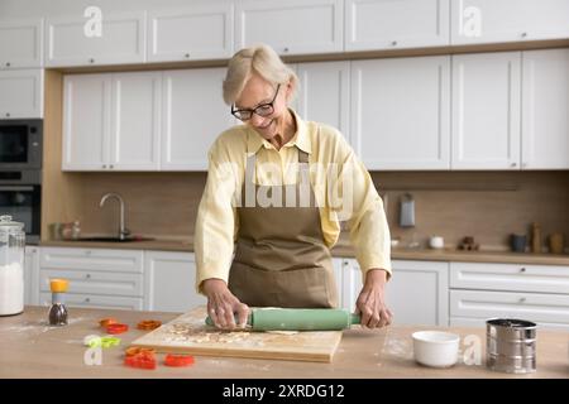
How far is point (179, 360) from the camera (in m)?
1.249
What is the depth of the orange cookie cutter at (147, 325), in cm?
163.4
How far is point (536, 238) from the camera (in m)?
3.535
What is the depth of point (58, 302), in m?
1.663
